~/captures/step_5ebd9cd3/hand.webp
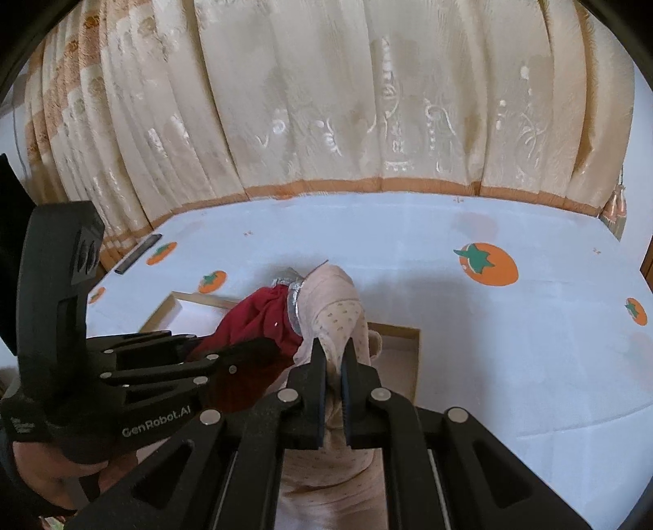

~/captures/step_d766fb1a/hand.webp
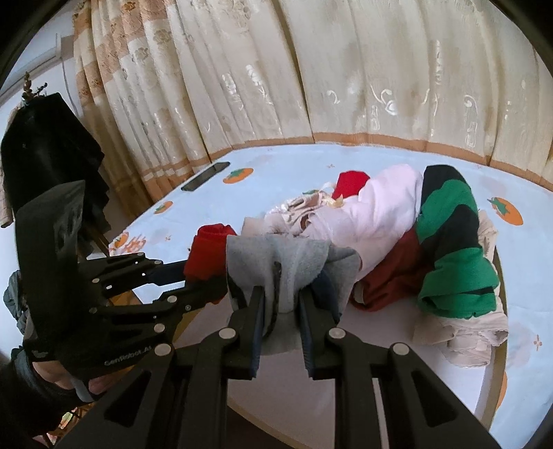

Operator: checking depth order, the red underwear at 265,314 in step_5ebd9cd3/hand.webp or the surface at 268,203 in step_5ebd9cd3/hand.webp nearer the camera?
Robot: The red underwear at 265,314 in step_5ebd9cd3/hand.webp.
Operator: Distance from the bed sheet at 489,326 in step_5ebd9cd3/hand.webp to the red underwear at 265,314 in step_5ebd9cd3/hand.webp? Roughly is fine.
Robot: 20 cm.
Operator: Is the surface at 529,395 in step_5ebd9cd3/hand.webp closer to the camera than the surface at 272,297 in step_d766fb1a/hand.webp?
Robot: No.
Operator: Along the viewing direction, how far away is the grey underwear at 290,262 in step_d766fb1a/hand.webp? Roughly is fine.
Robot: 11 cm.
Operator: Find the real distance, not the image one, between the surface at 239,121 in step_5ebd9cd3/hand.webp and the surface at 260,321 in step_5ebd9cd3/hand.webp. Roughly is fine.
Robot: 47 cm.
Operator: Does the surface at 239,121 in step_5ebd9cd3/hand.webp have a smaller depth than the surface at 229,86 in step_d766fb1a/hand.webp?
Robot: Yes.
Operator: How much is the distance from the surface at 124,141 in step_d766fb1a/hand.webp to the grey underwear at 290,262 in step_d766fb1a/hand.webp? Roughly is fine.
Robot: 143 cm.
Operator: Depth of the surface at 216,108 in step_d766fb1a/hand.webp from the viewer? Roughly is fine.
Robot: 63 cm.
